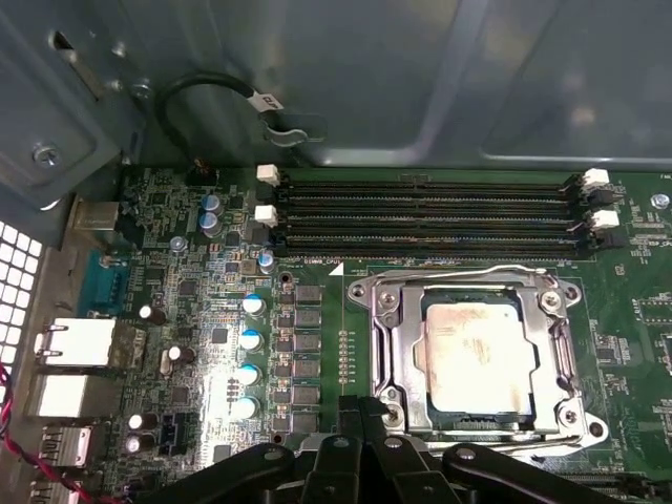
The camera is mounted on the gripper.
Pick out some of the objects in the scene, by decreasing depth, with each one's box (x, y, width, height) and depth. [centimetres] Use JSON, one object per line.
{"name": "black RAM slot", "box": [281, 182, 284, 18], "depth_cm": 19.7}
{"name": "black RAM slot", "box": [286, 215, 288, 19], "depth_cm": 19.3}
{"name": "black RAM slot", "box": [278, 240, 306, 19], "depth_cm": 18.9}
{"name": "cylindrical capacitor", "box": [202, 194, 21, 22], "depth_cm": 18.9}
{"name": "cylindrical capacitor", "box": [169, 236, 19, 18], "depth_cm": 18.9}
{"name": "cylindrical capacitor", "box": [200, 212, 23, 26], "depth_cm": 18.5}
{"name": "cylindrical capacitor", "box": [257, 250, 19, 24], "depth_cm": 18.0}
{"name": "black cable", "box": [154, 71, 155, 95], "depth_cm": 17.7}
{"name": "green motherboard", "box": [105, 168, 567, 323], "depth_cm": 17.4}
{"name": "cylindrical capacitor", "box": [242, 294, 24, 23], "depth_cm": 17.3}
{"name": "cylindrical capacitor", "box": [139, 304, 28, 22], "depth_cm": 17.1}
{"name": "cylindrical capacitor", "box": [238, 329, 26, 23], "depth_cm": 16.8}
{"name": "cylindrical capacitor", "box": [168, 345, 27, 18], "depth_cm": 16.6}
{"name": "cylindrical capacitor", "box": [235, 363, 27, 23], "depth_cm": 16.4}
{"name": "cylindrical capacitor", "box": [232, 396, 28, 24], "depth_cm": 16.1}
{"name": "cylindrical capacitor", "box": [128, 413, 31, 16], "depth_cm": 15.7}
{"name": "cylindrical capacitor", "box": [125, 434, 30, 20], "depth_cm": 15.2}

